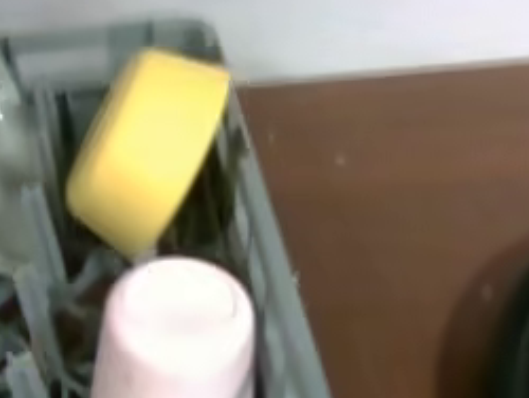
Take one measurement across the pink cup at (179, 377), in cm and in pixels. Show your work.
Physical span: about 6.1 cm
Edges: (94, 377), (250, 377)
Span in pixels = 250 - 94 = 156 px
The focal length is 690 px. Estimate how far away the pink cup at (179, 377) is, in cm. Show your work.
Distance = focal length * physical span / span in pixels = 690 * 6.1 / 156 = 27.0 cm
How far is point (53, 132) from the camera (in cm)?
44.8
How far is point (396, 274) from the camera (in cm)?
41.5
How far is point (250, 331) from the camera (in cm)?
26.1
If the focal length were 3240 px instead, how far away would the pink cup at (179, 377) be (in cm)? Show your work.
Distance = focal length * physical span / span in pixels = 3240 * 6.1 / 156 = 126.7 cm
